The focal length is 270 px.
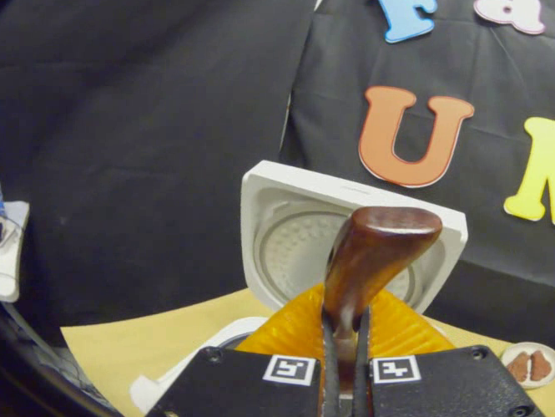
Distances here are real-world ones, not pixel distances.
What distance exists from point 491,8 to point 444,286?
0.971 m

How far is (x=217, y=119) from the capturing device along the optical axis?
0.797m

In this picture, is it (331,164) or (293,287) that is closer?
(293,287)

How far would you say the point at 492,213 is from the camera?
0.504m

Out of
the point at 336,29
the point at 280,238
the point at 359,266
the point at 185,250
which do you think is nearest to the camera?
the point at 359,266

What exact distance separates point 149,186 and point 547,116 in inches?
47.30

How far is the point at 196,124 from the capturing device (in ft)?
2.611

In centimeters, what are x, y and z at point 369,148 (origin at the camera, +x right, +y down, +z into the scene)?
(25.4, -19.1, 70.0)

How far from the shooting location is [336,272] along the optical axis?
9.3cm

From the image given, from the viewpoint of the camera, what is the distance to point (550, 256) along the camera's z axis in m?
0.391

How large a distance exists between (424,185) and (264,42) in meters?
0.713

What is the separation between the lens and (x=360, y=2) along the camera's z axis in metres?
0.641

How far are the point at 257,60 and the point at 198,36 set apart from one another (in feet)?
0.795

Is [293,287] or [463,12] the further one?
[463,12]

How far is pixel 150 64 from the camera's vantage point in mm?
678

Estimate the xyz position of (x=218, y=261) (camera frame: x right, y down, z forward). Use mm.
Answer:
(-220, 215, 939)

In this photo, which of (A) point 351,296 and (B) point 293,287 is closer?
(A) point 351,296

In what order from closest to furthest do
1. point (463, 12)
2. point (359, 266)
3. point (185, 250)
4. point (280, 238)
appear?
point (359, 266) → point (280, 238) → point (463, 12) → point (185, 250)

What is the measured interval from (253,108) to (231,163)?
20.6 centimetres

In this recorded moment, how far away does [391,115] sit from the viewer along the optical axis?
0.650m

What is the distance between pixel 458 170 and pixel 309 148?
17.17 inches

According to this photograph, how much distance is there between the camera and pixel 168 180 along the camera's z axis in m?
0.837

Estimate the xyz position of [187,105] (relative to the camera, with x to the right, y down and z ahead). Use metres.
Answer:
(-0.307, -0.354, 0.769)
